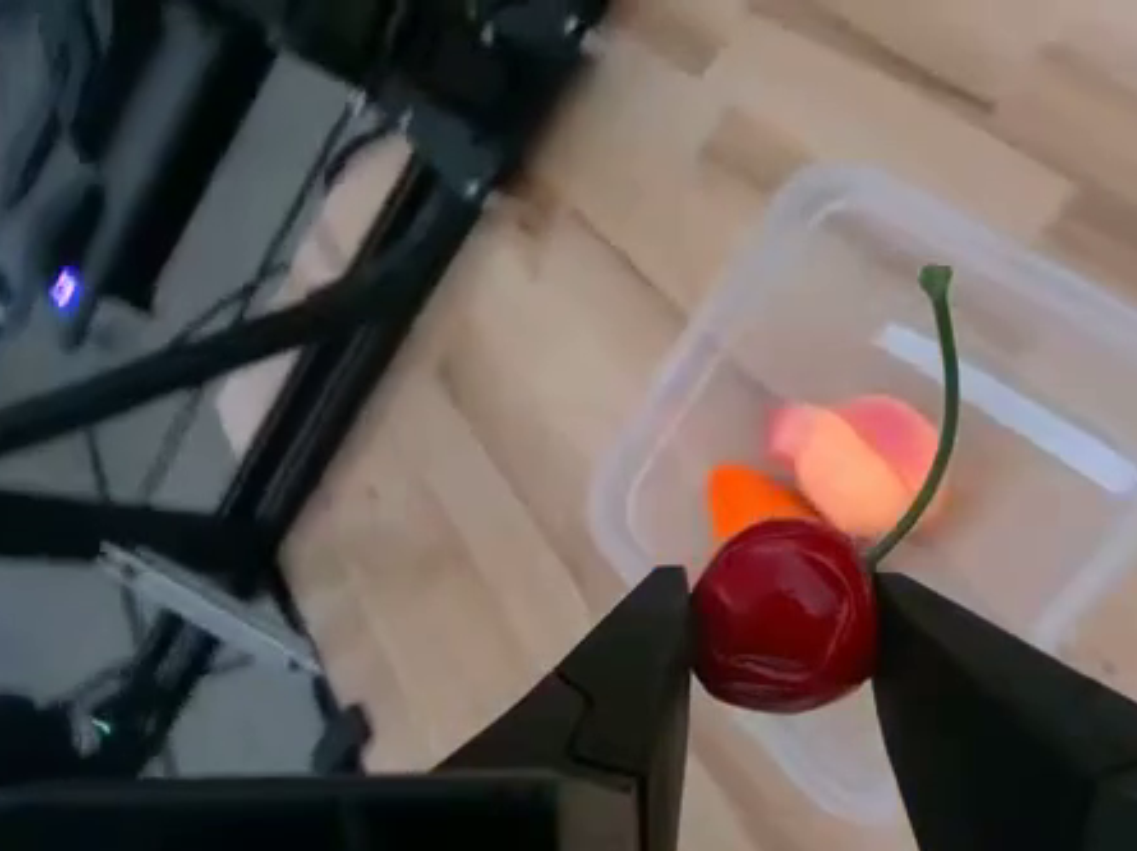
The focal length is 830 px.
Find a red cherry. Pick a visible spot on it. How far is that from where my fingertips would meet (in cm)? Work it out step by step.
Where the fingertips would meet: pixel (766, 605), depth ≈ 10.9 cm
Red cherry: pixel (785, 589), depth ≈ 10.0 cm
Forward = object depth - fingertip depth = 10.0 - 10.9 = -0.9 cm
Right of the fingertips ≈ 0.1 cm
Down from the fingertips ≈ -0.3 cm
Straight-line distance = sqrt(forward^2 + right^2 + down^2) = sqrt((-0.9)^2 + 0.1^2 + (-0.3)^2) = 1.0 cm
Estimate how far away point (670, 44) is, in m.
0.448
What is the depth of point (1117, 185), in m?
0.297
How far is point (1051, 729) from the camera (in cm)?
6.7
